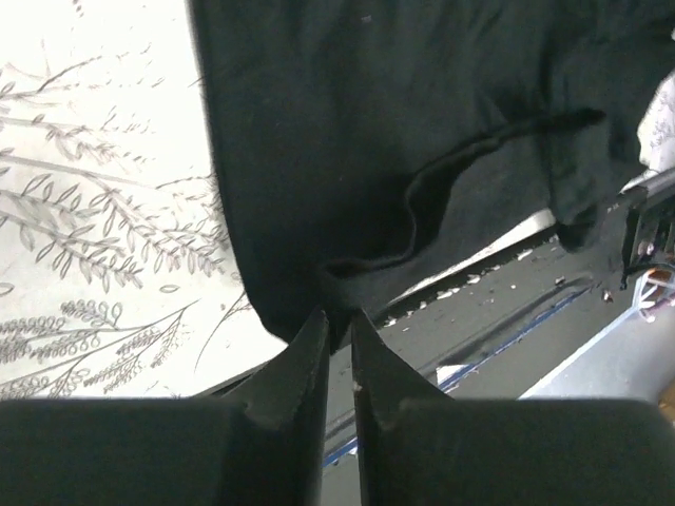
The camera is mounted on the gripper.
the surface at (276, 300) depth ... 177 mm
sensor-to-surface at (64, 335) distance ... 139 mm
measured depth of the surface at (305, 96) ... 159 mm
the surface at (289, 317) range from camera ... 180 mm
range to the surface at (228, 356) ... 175 mm
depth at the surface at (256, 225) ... 163 mm
